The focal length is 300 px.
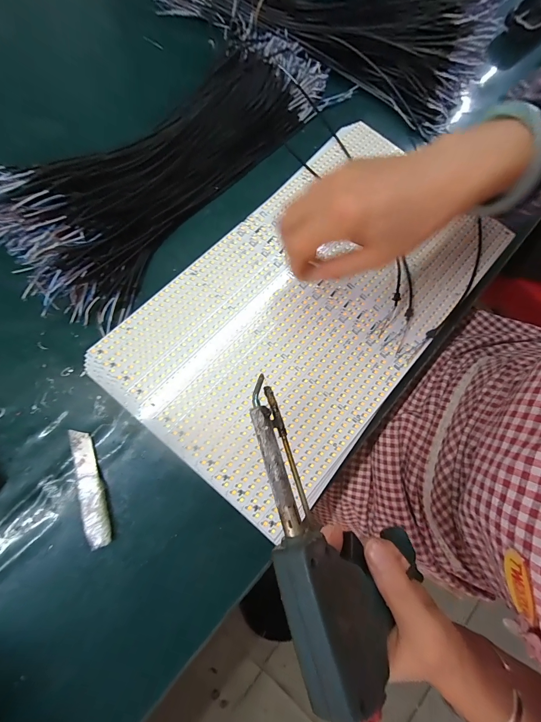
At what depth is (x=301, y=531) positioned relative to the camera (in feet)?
0.589

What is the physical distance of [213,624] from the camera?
302mm

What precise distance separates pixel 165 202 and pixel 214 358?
195 mm

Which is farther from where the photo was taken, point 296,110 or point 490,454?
point 296,110

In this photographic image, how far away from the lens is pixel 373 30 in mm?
403

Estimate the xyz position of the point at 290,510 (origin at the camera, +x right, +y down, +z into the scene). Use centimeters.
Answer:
(1.2, 9.2, 18.2)

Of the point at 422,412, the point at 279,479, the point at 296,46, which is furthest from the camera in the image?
the point at 296,46

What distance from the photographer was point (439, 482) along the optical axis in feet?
1.098

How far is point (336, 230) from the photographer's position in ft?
0.631

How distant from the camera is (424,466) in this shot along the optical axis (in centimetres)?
35.5

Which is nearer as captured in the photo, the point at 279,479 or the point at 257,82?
the point at 279,479

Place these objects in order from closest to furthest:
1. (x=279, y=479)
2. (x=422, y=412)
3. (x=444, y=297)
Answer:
(x=279, y=479) < (x=444, y=297) < (x=422, y=412)

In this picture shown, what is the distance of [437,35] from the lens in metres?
0.388

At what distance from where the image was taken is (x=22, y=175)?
0.907 feet

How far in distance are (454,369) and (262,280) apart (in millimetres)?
272

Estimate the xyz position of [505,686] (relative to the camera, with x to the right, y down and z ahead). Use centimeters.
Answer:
(17.9, 24.8, 22.5)

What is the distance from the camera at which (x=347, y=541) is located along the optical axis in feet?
0.697

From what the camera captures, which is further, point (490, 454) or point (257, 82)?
point (257, 82)

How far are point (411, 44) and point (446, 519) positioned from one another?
0.607 metres

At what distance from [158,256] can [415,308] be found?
29.1 cm

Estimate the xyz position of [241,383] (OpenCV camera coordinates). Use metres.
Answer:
(-0.027, 0.021, 0.278)

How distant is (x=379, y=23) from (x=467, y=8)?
0.104 m

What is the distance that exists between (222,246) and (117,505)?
0.273 m
